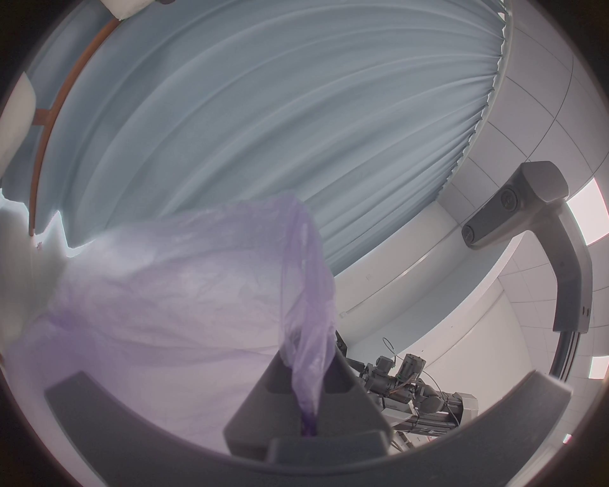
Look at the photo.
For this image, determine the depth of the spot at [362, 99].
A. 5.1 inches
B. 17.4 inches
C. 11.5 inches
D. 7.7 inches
B
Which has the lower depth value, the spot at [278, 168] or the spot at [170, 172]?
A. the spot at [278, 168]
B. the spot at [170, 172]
B
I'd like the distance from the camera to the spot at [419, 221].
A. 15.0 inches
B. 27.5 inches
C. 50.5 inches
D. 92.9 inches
D
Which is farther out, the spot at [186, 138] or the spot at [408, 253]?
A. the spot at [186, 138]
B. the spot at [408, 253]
B
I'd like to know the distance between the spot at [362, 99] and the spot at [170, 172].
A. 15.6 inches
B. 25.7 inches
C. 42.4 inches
B
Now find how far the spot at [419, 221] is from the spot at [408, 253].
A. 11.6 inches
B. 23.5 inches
B
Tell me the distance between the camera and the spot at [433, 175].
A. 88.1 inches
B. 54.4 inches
B
